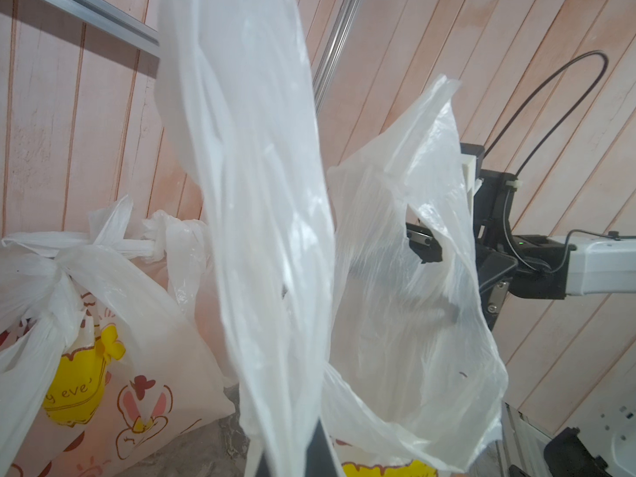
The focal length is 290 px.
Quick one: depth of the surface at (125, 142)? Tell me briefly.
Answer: The camera is separated from the surface at (125, 142) by 0.456 meters.
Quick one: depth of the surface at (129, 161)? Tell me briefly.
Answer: The camera is separated from the surface at (129, 161) by 0.476 meters.
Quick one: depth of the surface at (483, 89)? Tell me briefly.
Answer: The camera is separated from the surface at (483, 89) by 0.695 meters.
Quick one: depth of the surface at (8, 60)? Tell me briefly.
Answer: The camera is separated from the surface at (8, 60) by 0.302 meters.
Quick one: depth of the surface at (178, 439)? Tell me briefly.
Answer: The camera is separated from the surface at (178, 439) by 0.323 meters.
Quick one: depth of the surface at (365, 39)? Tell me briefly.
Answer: The camera is separated from the surface at (365, 39) by 0.774 meters.
